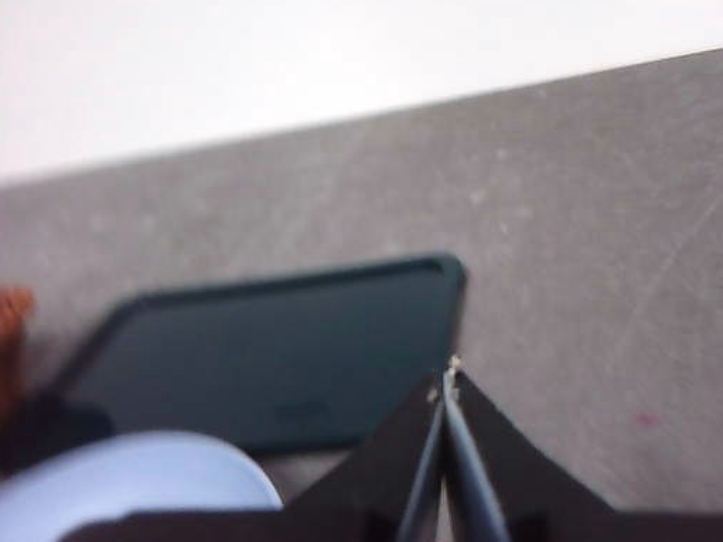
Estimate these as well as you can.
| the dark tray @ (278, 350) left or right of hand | Left |
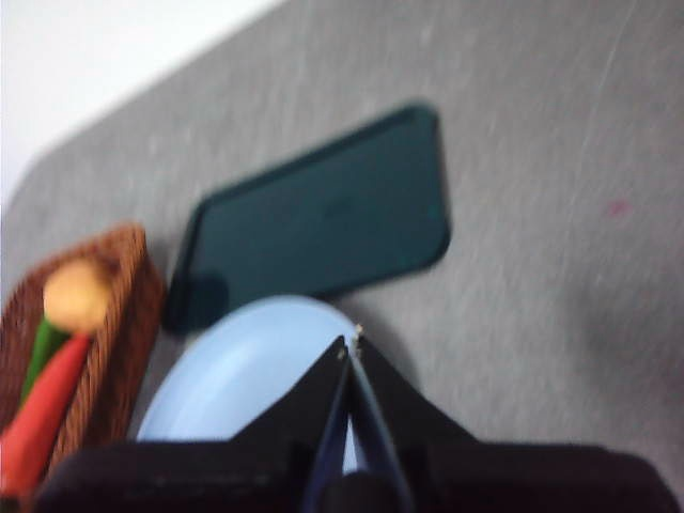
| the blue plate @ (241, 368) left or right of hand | Left |
